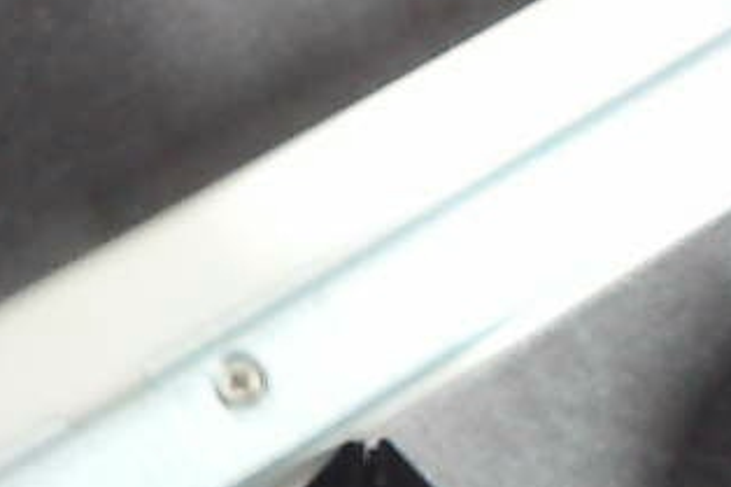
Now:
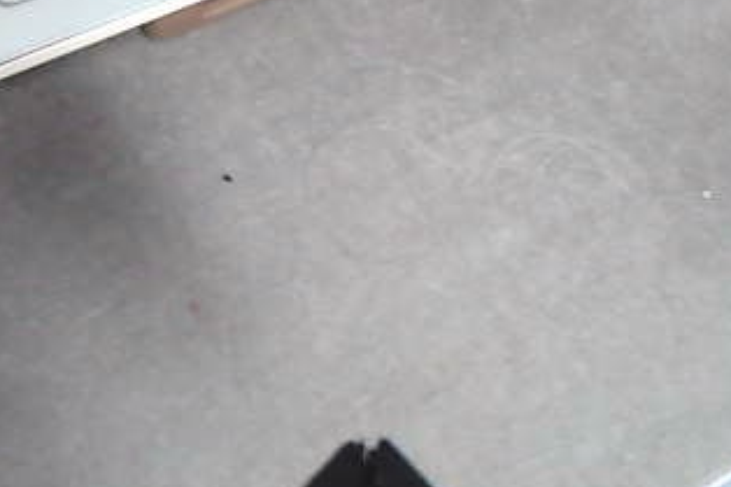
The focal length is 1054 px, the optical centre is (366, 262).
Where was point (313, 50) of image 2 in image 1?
[502, 439]
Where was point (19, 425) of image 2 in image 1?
out of view
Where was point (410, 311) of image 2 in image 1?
out of view
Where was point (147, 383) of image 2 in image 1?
out of view
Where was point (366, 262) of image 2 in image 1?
out of view
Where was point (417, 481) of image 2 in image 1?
on the gripper
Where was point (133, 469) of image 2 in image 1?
out of view
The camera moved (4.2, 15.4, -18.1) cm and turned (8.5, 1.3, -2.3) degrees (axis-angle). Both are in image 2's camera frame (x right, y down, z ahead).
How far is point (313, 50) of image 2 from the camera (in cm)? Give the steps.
Match in image 1: (502, 439)
Lens distortion: small
With the camera's turn undone = (502, 439) rotated by (-8.5, -1.3, 2.3) degrees = (472, 610)
Shift in y = 610 - 50 = 560 px
Pixels from centre = 610 - 262 = 348 px
Depth = (focal length × move down - pixels from centre × move ahead) / shift = (1054 × 15.4 - 348 × (-18.1)) / 560 = (16231.6 - (-6298.8)) / 560 = 22530.4 / 560 = 40.2 cm
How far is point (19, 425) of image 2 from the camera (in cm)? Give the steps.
Match in image 1: out of view, so can't triangulate
Depth ≈ 34.5 cm
